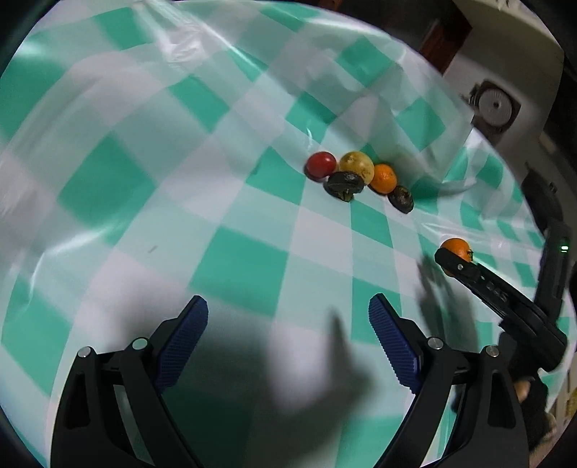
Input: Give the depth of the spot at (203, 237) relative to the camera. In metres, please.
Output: 0.145 m
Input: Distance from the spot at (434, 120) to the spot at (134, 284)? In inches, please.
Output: 13.4 in
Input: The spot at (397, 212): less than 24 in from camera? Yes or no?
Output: yes
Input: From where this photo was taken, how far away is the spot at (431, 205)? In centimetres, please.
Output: 30.8 cm
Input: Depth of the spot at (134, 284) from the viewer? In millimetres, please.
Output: 105 mm
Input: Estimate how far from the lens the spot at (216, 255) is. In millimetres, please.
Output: 141 mm
